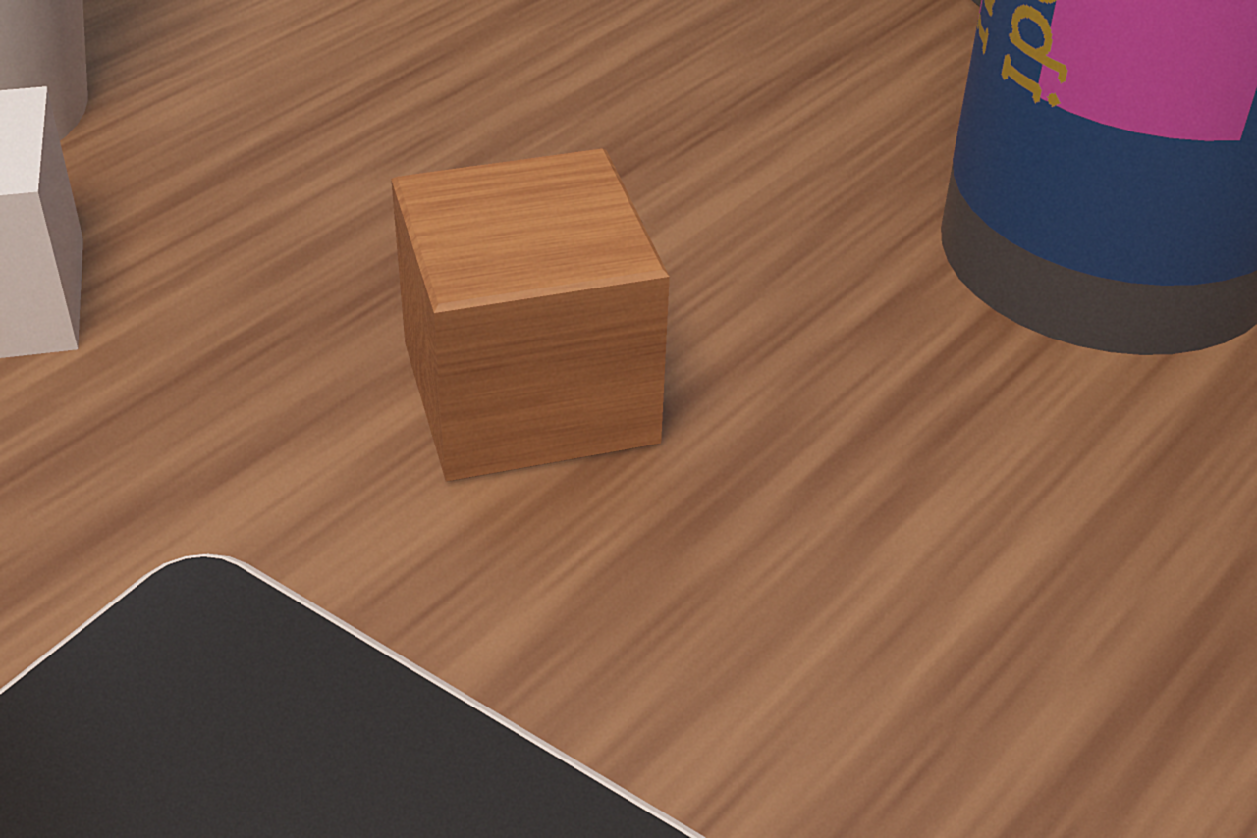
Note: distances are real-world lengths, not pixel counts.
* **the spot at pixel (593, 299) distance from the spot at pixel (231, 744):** 0.080 m
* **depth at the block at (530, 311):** 0.240 m
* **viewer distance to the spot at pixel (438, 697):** 0.217 m
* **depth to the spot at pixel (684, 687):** 0.229 m
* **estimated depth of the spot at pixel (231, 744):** 0.210 m
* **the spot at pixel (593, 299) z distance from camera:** 0.242 m
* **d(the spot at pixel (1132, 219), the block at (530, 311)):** 0.100 m
